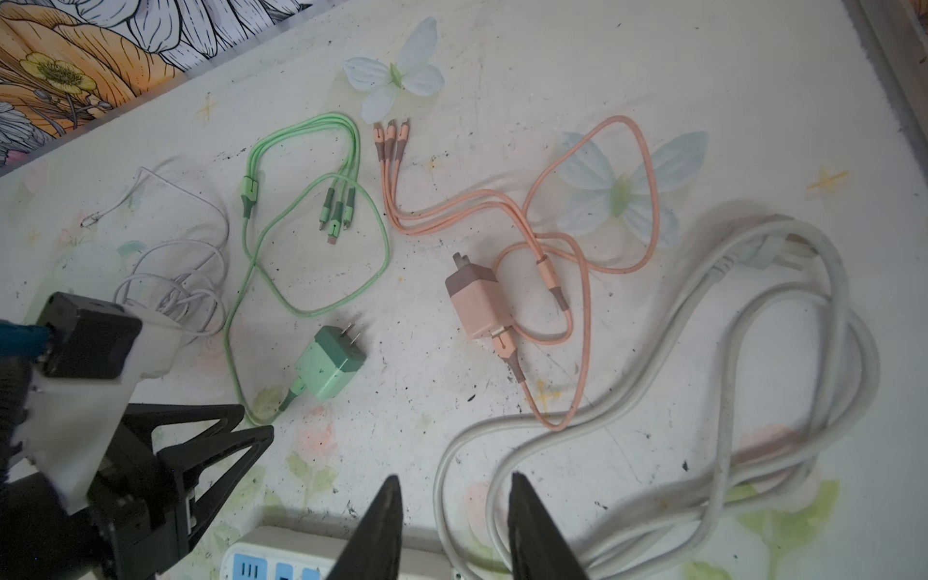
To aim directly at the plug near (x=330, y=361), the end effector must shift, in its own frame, down.
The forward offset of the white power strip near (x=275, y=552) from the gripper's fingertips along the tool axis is 83 mm.
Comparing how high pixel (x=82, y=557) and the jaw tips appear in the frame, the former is lower.
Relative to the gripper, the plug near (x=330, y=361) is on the left.
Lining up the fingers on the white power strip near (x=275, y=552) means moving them 143 mm to the left and 190 mm down.
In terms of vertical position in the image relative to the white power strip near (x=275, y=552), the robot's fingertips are further up.
